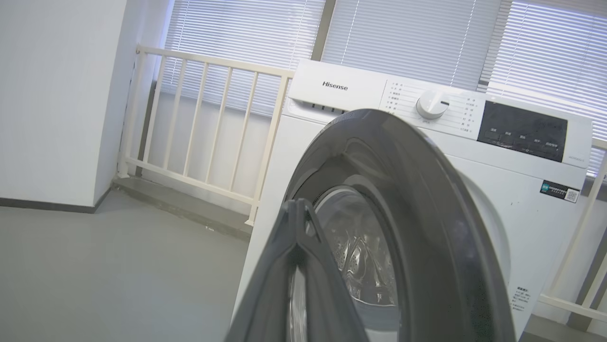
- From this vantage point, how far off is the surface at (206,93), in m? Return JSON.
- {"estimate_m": 1.470}
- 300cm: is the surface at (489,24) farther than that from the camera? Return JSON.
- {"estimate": false}
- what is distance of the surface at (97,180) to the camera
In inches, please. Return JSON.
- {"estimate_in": 49.0}
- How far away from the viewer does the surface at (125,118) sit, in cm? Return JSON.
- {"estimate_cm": 150.6}
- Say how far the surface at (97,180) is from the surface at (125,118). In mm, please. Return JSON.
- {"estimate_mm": 471}
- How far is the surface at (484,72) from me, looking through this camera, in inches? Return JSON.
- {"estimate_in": 48.0}
